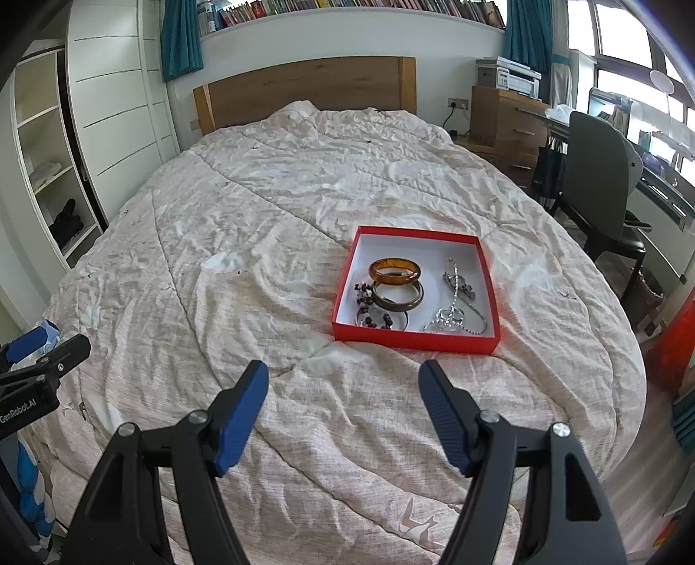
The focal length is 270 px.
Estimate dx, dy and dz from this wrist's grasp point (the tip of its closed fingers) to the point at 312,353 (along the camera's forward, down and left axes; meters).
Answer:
(0.183, 0.036, 0.039)

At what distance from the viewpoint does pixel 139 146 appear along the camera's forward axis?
1.114 m

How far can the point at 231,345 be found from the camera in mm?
322

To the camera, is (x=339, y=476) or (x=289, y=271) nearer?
(x=339, y=476)

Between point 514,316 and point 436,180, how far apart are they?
0.488 metres

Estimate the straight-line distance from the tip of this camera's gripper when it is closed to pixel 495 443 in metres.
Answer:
0.084

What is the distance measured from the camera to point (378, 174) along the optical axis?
715mm

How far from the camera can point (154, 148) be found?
1.280 m

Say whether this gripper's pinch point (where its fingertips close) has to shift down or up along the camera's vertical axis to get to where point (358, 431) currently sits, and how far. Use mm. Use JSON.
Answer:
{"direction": "down", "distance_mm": 100}

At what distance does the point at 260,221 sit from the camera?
0.538 m

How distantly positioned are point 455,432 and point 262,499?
210 mm

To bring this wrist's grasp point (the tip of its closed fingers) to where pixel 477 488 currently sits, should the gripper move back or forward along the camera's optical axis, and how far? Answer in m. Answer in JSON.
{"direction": "back", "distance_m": 0.085}

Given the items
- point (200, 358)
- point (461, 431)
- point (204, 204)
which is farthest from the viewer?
point (204, 204)

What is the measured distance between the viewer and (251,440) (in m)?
0.227

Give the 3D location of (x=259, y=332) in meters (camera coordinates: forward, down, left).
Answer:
(0.337, 0.053, 0.111)

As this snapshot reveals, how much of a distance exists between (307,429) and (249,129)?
1.543 m

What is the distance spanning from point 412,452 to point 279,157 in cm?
101.1

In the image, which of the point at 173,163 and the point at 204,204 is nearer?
the point at 204,204

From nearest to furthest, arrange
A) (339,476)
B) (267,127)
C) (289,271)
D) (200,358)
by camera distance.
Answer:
(339,476) < (200,358) < (289,271) < (267,127)

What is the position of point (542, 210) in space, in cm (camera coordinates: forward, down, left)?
(50.2, -20.4, -49.0)

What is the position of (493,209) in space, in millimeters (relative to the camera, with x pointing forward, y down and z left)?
(519, -190, -341)

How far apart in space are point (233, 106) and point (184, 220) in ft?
4.734

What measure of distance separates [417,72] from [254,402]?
6.835ft

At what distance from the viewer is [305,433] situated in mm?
228

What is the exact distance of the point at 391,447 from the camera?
22.3 centimetres

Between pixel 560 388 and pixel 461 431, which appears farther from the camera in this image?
pixel 560 388

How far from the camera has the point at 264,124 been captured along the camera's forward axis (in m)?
1.228
